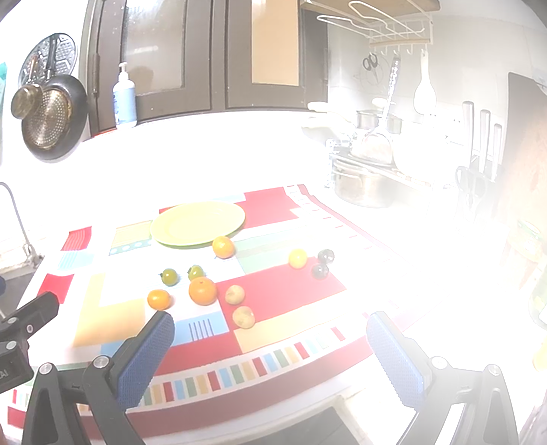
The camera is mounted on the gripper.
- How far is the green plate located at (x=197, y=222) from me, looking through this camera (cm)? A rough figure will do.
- 52 cm
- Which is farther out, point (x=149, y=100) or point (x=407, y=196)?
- point (x=407, y=196)
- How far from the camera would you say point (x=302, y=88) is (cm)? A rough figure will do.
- 67 cm
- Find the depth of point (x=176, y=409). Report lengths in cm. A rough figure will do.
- 16 cm
